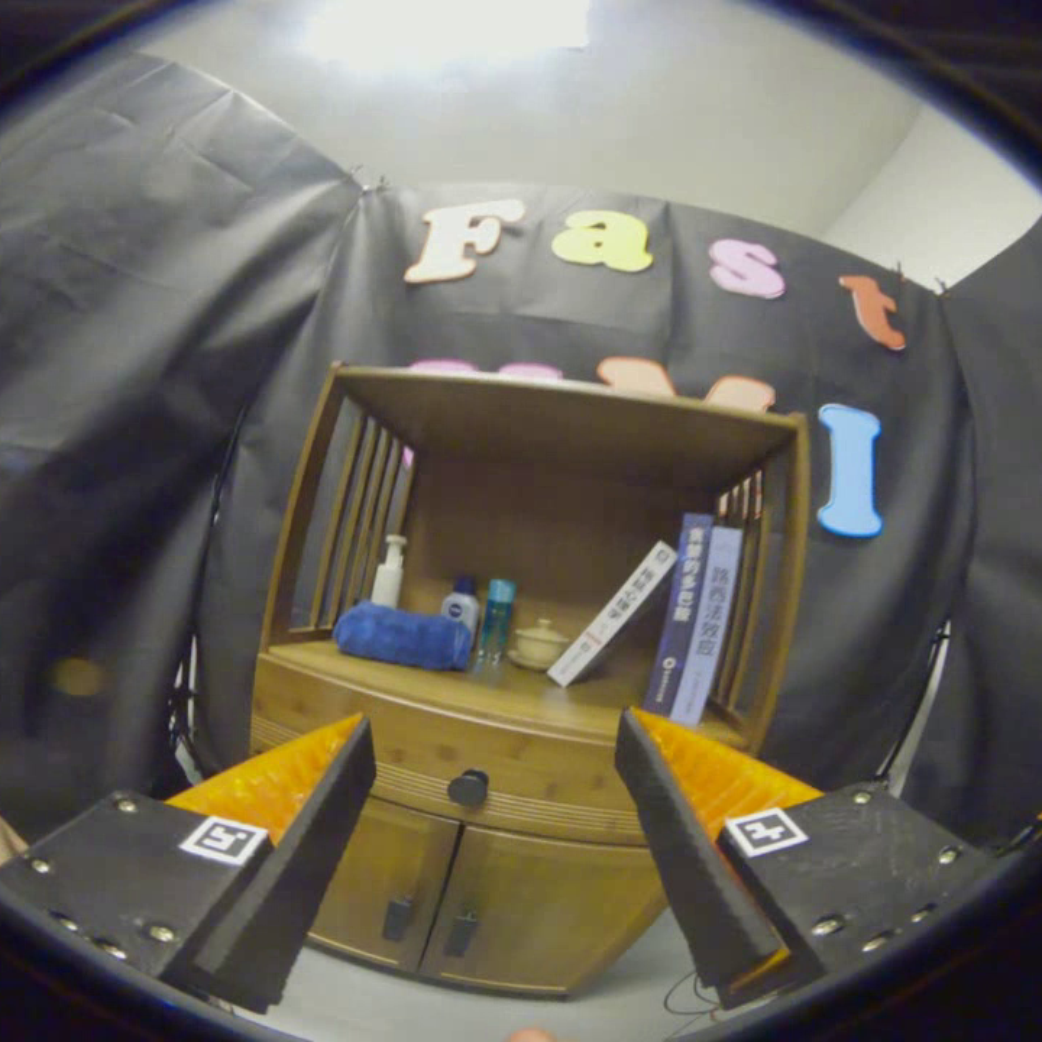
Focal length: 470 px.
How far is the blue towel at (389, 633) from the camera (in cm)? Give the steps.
Real size ~ 17.0 cm
Edges: (336, 624), (469, 648)
Size in pixels = sqrt((469 - 336)**2 + (648 - 624)**2) = 135 px
Distance = focal length * real size / size in pixels = 470 * 17.0 / 135 = 59.2 cm
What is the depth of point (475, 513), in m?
0.830
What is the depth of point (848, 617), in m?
0.711
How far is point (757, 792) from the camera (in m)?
0.085
